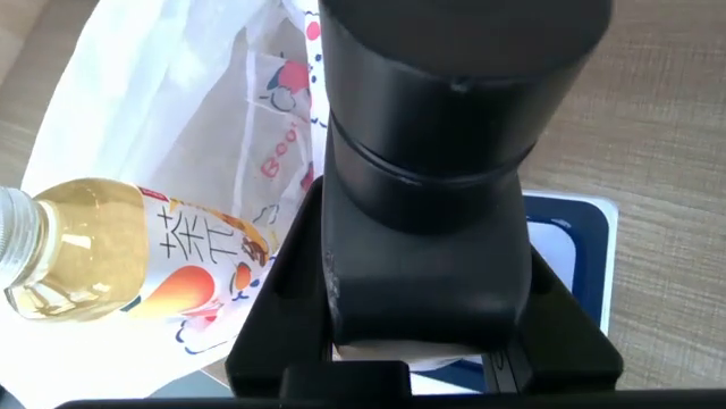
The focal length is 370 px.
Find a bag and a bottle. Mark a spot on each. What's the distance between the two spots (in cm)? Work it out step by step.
Bag: pixel (177, 117), depth ≈ 29.3 cm
Bottle: pixel (115, 249), depth ≈ 15.6 cm
Offset across the image ≈ 9.7 cm
Depth offset = 29.3 - 15.6 = 13.7 cm
Straight-line distance = √(offset across the image² + depth offset²) = √(9.7² + 13.7²) = 16.8 cm
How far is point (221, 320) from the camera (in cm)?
20.3
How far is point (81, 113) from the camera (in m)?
0.241
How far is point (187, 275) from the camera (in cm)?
18.9
